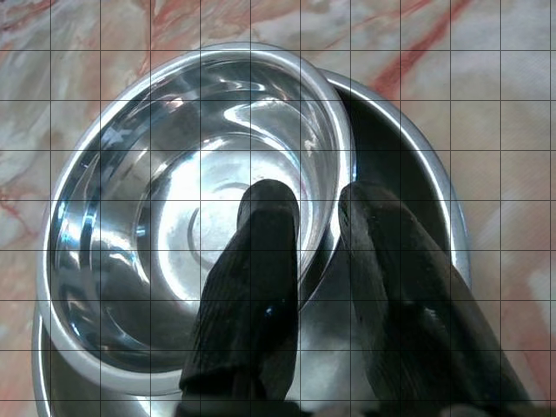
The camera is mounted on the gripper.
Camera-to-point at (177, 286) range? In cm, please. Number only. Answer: 16.6
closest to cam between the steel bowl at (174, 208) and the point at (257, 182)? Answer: point at (257, 182)
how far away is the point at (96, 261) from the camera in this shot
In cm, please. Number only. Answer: 16.1
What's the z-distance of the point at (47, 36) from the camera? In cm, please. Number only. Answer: 38.5
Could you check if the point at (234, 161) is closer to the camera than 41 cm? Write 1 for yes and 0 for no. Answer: 1
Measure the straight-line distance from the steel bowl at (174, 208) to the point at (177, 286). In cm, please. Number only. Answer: 4.0
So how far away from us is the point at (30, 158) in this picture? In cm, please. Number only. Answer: 29.8
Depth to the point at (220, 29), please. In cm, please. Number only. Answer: 26.0
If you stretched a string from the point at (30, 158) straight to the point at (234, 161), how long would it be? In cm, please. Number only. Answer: 22.9
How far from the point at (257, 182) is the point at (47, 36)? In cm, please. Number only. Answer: 42.1
